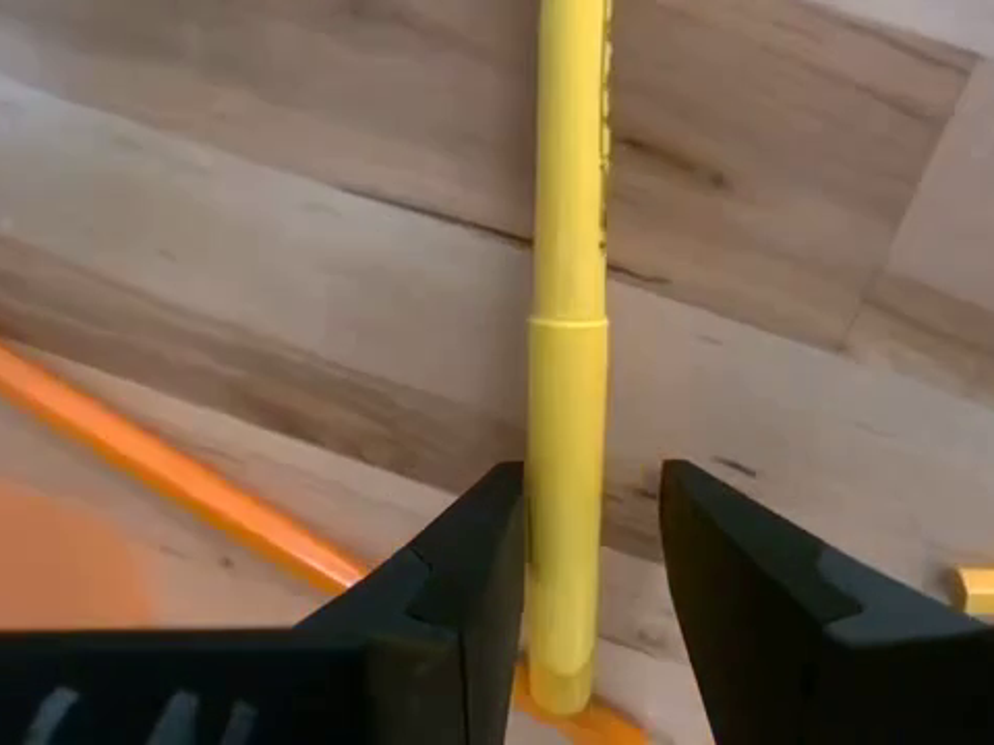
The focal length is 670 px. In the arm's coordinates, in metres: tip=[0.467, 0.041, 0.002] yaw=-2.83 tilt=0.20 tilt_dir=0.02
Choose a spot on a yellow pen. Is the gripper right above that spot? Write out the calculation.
Yellow pen: pixel (566, 373)
Where the gripper would land: (601, 486)
Offset right in the image ≈ -0.005 m
Offset up in the image ≈ 0.021 m
Image right, in the arm's axes = (cos(yaw), sin(yaw)) = (cos(-2.83), sin(-2.83)) = (-0.952, -0.307)
Image up, in the arm's axes = (-sin(yaw), cos(yaw)) = (0.307, -0.952)
Move = offset right × image right + offset up × image up = -0.005 × (-0.952, -0.307) + 0.021 × (0.307, -0.952) = (0.011, -0.018) m
New position = tip + move = (0.467, 0.041) + (0.011, -0.018) = (0.478, 0.023) m
Distance to move = √(0.011² + (-0.018)²) = 0.021 m
Lined up (within 0.02 m)? 0.021 ≥ 0.02, so no
